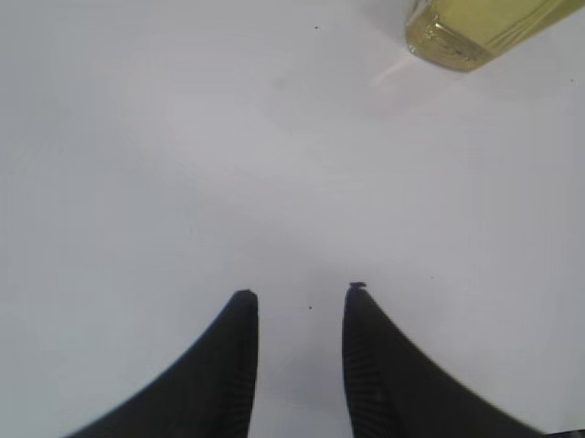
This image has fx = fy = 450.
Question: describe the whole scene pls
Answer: The view is mostly a plain, whitish surface with a few small dark specks. Two black gripper fingers poke in from the bottom edge with a gap between them. A glossy yellow-gold object is partly visible in the upper right corner.

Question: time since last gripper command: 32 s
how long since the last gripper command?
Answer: It has been 32 s since the last gripper command.

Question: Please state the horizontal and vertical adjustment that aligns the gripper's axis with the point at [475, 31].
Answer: 10.1 centimetres to the right; 7.2 centimetres up.

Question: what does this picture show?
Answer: A mostly empty pale tabletop with two dark gripper fingers at the bottom and a shiny yellowish object cut off at the top right.

